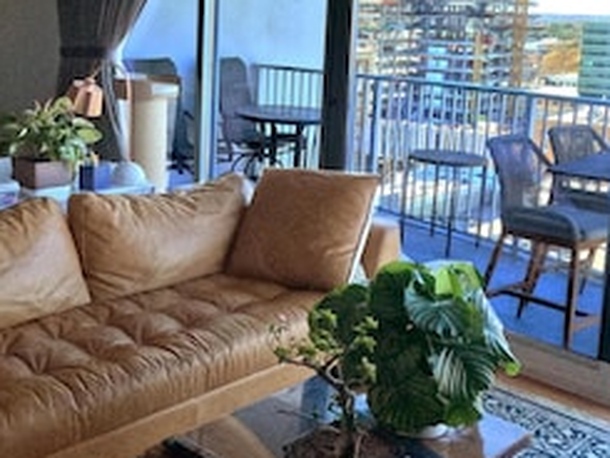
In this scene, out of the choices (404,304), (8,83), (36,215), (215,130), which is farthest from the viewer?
(8,83)

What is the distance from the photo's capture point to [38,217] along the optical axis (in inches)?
116

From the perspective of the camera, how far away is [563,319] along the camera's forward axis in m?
4.13

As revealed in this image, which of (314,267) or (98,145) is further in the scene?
(98,145)

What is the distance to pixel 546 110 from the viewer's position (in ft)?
16.3

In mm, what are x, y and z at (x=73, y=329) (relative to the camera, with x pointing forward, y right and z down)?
(2800, -741, 323)

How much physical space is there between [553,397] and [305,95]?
4058mm

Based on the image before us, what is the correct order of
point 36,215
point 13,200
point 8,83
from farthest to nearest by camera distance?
point 8,83, point 13,200, point 36,215

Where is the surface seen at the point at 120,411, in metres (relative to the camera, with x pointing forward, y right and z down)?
(2.47, -0.52, 0.51)

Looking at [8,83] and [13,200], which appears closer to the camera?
[13,200]

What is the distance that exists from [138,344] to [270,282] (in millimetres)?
807

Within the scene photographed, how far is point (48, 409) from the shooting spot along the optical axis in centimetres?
229

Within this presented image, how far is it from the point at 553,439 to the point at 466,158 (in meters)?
2.12

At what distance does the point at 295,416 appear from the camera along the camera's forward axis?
92.9 inches

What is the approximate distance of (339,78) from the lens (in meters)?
4.49

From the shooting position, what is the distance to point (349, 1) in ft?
14.4

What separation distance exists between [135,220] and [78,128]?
843 mm

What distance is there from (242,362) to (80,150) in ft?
4.84

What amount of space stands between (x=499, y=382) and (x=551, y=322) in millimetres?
525

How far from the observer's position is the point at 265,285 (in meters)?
3.42

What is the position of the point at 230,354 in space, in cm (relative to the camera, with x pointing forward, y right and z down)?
(281, -24, 39)

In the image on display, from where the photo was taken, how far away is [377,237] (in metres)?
3.56

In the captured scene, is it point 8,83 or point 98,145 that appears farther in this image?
point 8,83
